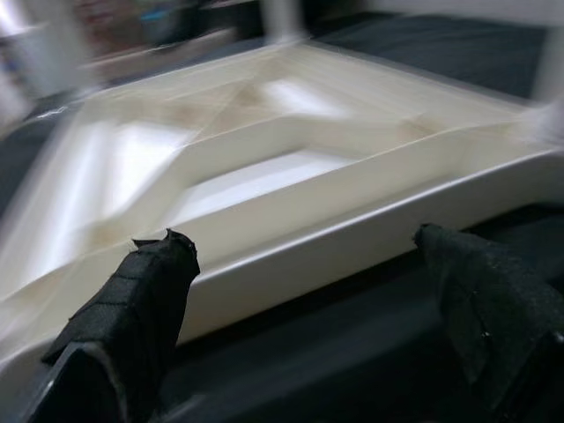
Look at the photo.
Seen from the camera, point x=302, y=165 lies at a depth of 291 millimetres.
The camera's distance to point x=460, y=298 is greater than its distance to point x=529, y=337 by 21 millimetres.
In the real scene, point x=133, y=367 and point x=273, y=397 are separated by 103 millimetres, point to point.
From the lens, point x=133, y=367 is about 68 millimetres away.
Comparing point x=173, y=296 and point x=273, y=397, the more distant object is point x=273, y=397.
